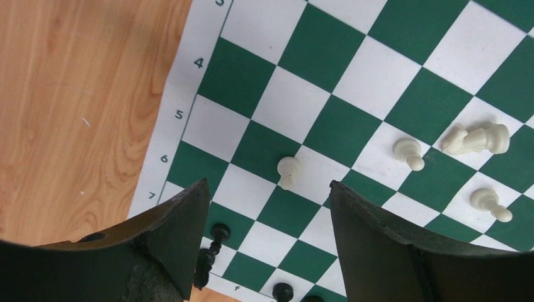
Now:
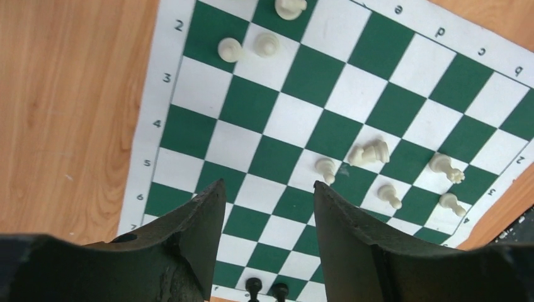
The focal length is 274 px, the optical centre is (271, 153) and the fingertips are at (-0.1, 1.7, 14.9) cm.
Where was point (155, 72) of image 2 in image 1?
out of view
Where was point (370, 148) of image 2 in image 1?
[479, 131]
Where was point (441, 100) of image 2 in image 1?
out of view
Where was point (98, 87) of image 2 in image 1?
[134, 6]
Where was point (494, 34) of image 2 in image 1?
out of view
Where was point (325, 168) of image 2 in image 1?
[409, 151]
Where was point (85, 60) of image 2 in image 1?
out of view
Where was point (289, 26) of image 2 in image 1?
out of view
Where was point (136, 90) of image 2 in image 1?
[179, 15]
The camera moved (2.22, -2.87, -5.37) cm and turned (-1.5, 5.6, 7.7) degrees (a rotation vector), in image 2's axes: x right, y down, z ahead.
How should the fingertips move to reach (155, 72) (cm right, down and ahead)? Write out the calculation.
Match in image 1: out of view, so can't triangulate
Estimated depth ≈ 19.4 cm
Right of the camera ≈ -8.4 cm
Down from the camera ≈ -5.9 cm
From the fingertips = (right, down, depth) - fingertips = (-8.4, -5.9, 19.4) - (-0.1, 1.7, 14.9) = (-8.3, -7.6, 4.5) cm
Between the fingers? no
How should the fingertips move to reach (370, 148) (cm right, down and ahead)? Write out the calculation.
Match in image 1: (479, 131)
Lens distortion: small
With the camera's turn undone = (479, 131) rotated by (1.5, -5.6, -7.7) degrees = (435, 101)
Disparity in x = 435 - 370 = 65 px
Pixels from centre = 435 - 271 = 164 px
Depth = (focal length × move right - pixels from centre × move ahead) / disparity = (274 × 2.22 - 164 × (-5.37)) / 65 = (608.28 - (-880.68)) / 65 = 1488.96 / 65 = 22.9 cm
Right of the camera = (x - centre x) × depth / focal length = (370 - 271) × 22.9 / 274 = 8.3 cm
Down from the camera = (y - centre y) × depth / focal length = (148 - 153) × 22.9 / 274 = -0.4 cm
From the fingertips = (right, down, depth) - fingertips = (8.3, -0.4, 22.9) - (-0.1, 1.7, 14.9) = (8.4, -2.1, 8.0) cm
Between the fingers? no
